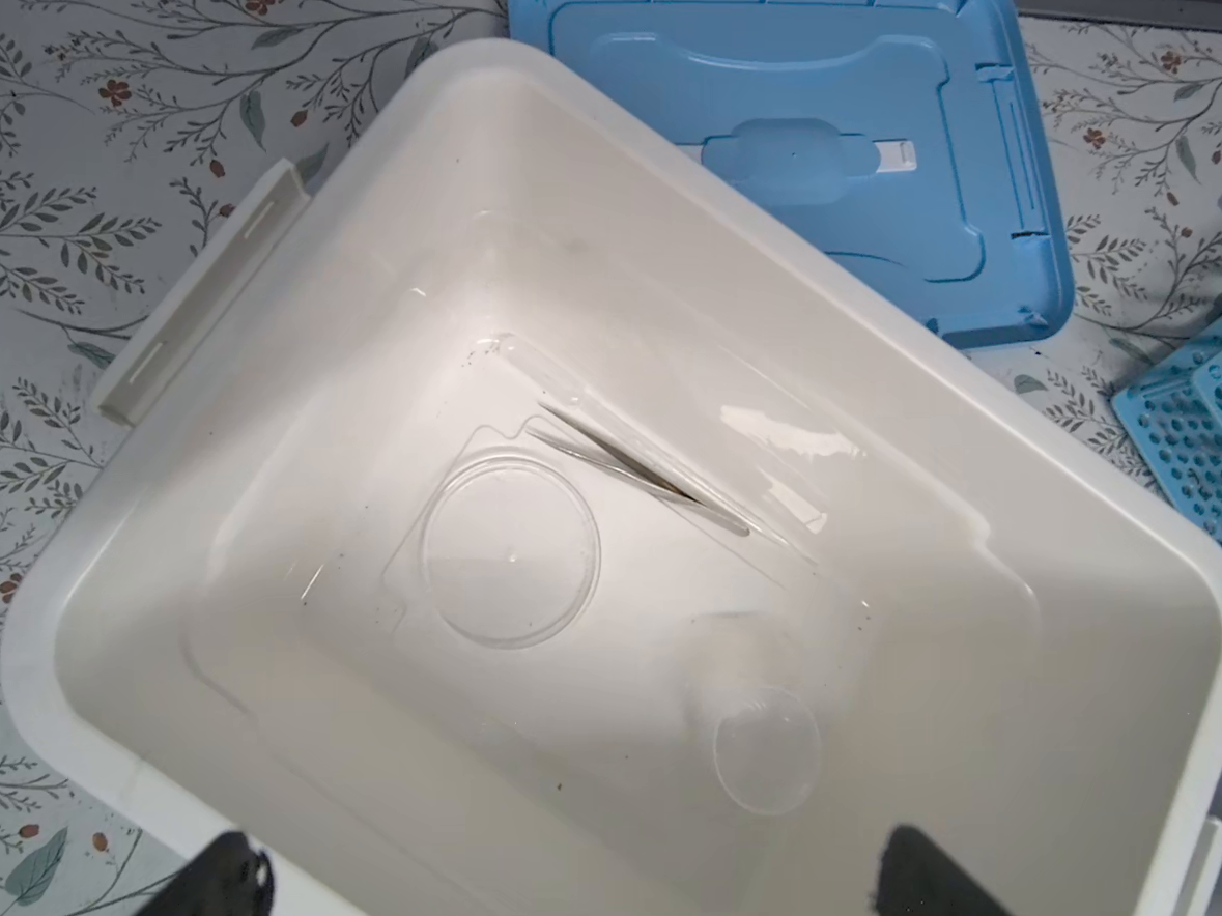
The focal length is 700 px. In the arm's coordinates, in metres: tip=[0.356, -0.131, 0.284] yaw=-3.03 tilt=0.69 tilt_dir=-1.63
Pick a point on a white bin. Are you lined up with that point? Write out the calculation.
White bin: at (575, 728)
Going straight down, the gripper lands at: (486, 697)
Offset right in the picture ≈ 0.047 m
Offset up in the picture ≈ -0.015 m
Picture right, in the arm's axes = (cos(yaw), sin(yaw)) = (cos(-3.03), sin(-3.03)) = (-0.994, -0.111)
Picture up, in the arm's axes = (-sin(yaw), cos(yaw)) = (0.111, -0.994)
Move = offset right × picture right + offset up × picture up = 0.047 × (-0.994, -0.111) + (-0.015) × (0.111, -0.994) = (-0.048, 0.010) m
Target = tip + move = (0.356, -0.131) + (-0.048, 0.010) = (0.308, -0.121) m
Length of the move = √((-0.048)² + 0.010²) = 0.049 m
Lined up (within 0.02 m)? 0.049 ≥ 0.02, so no
